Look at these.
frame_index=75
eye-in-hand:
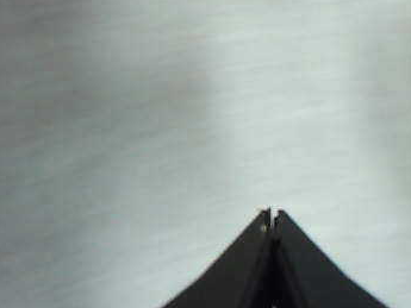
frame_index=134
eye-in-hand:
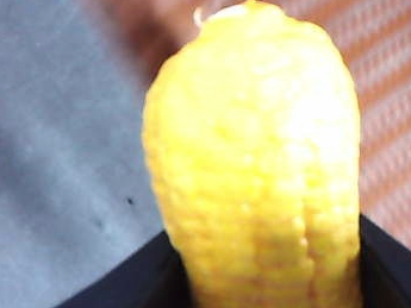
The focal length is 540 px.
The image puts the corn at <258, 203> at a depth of 9.6 centimetres.
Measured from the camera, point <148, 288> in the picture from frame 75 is 19.7 centimetres away.
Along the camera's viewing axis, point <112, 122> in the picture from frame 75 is 19.8 centimetres out.
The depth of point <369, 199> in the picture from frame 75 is 22.4 centimetres.
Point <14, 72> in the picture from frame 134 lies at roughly 37.1 centimetres from the camera.
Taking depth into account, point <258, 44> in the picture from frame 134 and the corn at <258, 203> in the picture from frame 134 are 2.9 centimetres apart.
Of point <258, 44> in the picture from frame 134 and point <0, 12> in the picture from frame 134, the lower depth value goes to point <258, 44> in the picture from frame 134.
